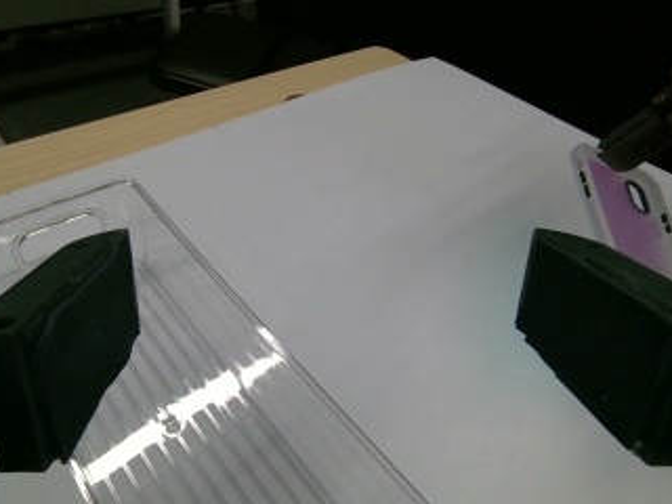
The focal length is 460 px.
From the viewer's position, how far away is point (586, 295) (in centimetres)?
8.3

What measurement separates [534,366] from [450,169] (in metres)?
0.23

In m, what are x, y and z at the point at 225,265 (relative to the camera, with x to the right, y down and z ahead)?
(-0.083, 0.010, 0.337)

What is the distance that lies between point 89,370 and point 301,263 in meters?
0.28

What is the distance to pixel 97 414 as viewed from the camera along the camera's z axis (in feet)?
0.80

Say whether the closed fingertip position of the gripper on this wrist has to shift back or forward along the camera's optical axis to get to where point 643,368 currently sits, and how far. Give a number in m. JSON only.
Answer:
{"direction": "back", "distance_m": 0.040}

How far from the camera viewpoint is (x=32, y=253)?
27.1 cm

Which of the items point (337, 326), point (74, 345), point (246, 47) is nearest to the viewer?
point (74, 345)

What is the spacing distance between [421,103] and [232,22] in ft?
2.75

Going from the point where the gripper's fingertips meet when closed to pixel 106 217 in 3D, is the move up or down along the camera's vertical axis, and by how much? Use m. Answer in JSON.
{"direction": "up", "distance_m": 0.029}

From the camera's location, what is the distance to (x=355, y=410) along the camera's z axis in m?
0.28

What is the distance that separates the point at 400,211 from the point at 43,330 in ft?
1.24

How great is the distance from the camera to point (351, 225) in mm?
394

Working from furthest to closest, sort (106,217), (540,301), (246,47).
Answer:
(246,47) > (106,217) > (540,301)

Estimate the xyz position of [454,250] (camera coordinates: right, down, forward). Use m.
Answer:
(0.100, -0.001, 0.397)

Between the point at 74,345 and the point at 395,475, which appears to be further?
the point at 395,475

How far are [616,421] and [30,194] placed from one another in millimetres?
403

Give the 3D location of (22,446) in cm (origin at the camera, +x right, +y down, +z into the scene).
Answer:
(-4.5, 2.8, 6.1)

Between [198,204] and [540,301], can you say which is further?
[198,204]

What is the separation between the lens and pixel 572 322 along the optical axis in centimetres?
8.7

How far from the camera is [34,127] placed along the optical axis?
138.1cm

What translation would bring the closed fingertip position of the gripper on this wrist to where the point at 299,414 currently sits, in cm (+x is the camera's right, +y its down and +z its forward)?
(-2.3, 9.0, 15.6)

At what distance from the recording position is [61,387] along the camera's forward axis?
0.215 ft

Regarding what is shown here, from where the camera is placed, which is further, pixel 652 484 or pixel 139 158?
pixel 139 158

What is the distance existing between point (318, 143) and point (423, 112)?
0.16 meters

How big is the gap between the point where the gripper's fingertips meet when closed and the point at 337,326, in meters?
0.21

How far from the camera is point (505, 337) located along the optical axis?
0.34 m
